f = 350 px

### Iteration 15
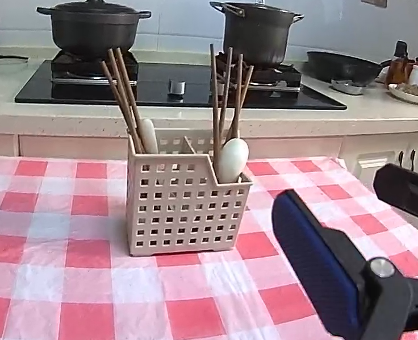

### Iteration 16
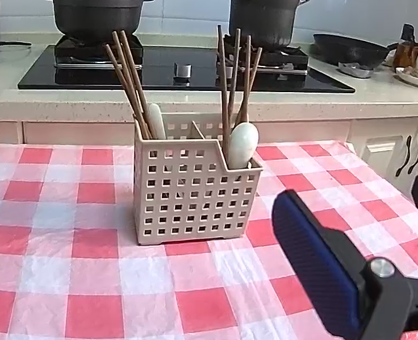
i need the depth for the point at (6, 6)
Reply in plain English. Looks like 908 mm.
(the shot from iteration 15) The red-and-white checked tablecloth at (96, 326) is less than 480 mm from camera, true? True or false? True.
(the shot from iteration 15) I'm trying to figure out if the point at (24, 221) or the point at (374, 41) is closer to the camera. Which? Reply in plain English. The point at (24, 221).
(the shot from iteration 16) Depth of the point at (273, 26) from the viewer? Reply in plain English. It's roughly 852 mm from the lens.
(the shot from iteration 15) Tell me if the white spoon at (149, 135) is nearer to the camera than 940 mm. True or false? True.
